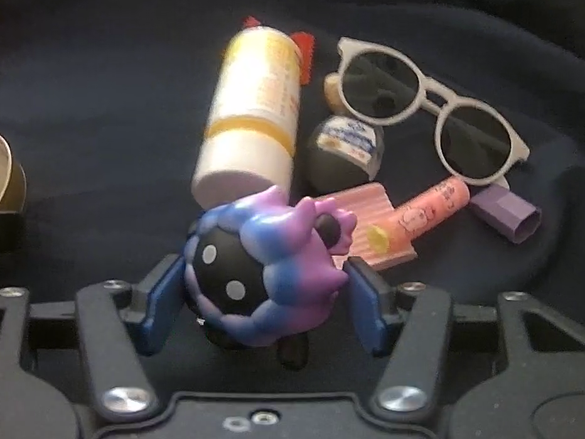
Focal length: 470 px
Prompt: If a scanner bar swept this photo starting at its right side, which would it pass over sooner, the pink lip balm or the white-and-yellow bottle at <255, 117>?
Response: the pink lip balm

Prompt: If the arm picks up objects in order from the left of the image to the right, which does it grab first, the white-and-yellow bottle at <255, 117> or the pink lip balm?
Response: the white-and-yellow bottle

